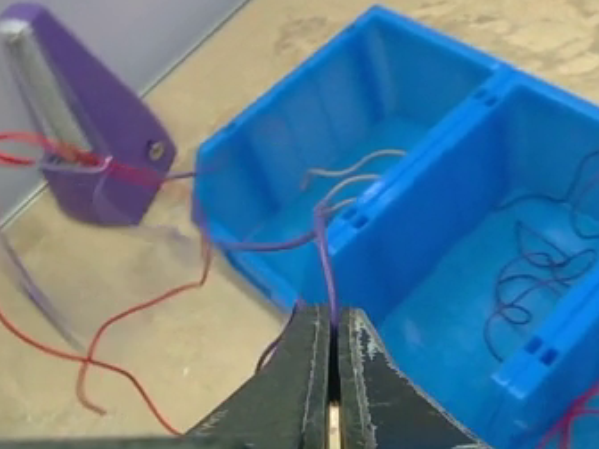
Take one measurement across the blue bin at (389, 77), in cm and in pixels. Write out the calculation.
Physical size ≈ 24.3 cm
Opposite edges: (231, 260), (424, 27)
Size in pixels = √((424 - 231)² + (260 - 27)²) = 303 px
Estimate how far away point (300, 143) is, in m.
0.609
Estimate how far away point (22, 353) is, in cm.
61.3
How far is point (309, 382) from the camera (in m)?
0.099
